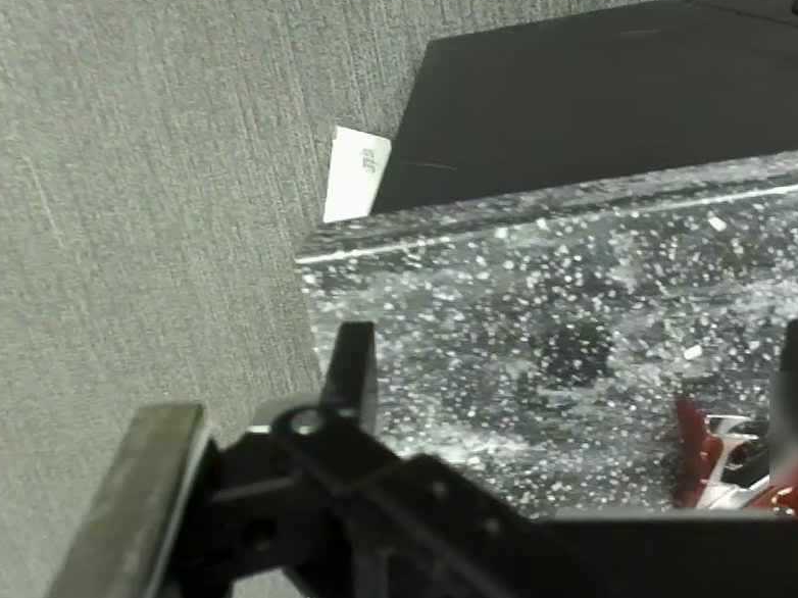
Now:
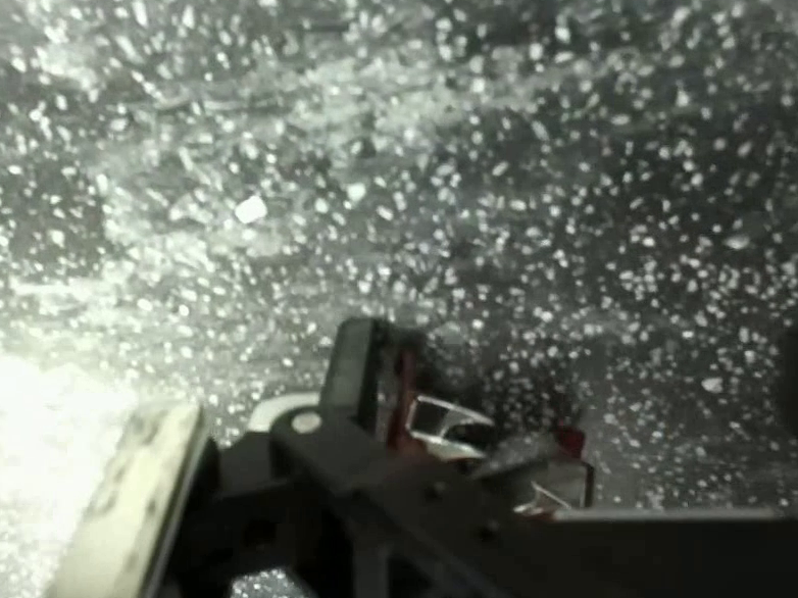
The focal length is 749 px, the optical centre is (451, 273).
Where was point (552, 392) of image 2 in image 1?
out of view
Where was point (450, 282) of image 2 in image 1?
hidden
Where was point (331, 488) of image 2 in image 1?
on the gripper
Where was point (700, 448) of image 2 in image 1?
out of view
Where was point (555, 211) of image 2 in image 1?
out of view
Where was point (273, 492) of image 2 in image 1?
on the gripper
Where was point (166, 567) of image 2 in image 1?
on the gripper
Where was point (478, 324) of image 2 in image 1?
out of view
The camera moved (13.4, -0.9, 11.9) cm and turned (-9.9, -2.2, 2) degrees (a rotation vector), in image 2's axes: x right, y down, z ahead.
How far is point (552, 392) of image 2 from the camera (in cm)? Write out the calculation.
In image 1: out of view, so can't triangulate
Estimated depth: about 16.3 cm
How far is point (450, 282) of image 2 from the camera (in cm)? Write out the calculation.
In image 1: hidden, so can't triangulate
Estimated depth: about 15.0 cm
